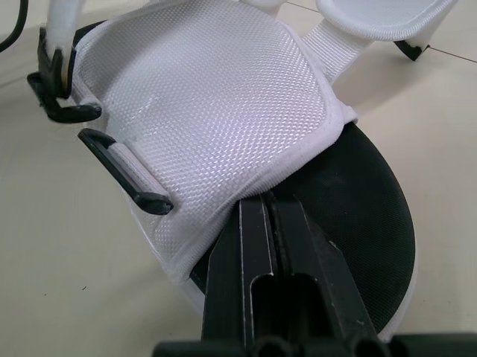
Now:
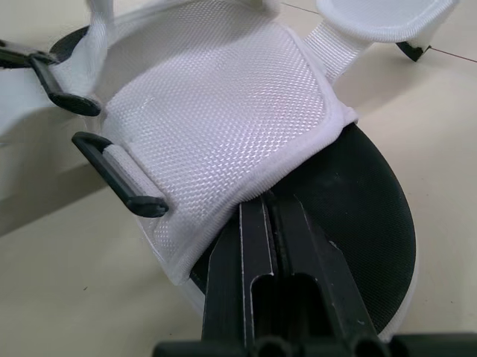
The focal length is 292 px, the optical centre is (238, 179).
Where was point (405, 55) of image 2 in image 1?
[404, 54]
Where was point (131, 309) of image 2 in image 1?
[128, 310]
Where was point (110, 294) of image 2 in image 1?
[107, 295]
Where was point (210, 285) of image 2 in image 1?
on the gripper
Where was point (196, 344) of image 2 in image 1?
on the gripper
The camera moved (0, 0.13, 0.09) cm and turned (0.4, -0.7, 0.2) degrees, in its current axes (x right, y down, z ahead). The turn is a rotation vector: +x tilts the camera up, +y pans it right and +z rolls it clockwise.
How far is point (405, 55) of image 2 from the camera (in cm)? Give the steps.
Same point in image 1: (404, 54)
Lens distortion: small
With the camera's turn undone = (404, 54) rotated by (-0.4, 0.7, -0.2) degrees = (408, 55)
Disparity in x = 408 - 405 = 3 px, too small to triangulate
Depth ≈ 20.1 cm
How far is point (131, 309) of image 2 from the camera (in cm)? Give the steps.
Same point in image 1: (128, 310)
Lens distortion: small
With the camera's turn undone = (128, 310) rotated by (-0.4, 0.7, -0.2) degrees = (132, 312)
Disparity in y = 312 - 309 = 3 px, too small to triangulate
Depth ≈ 9.2 cm
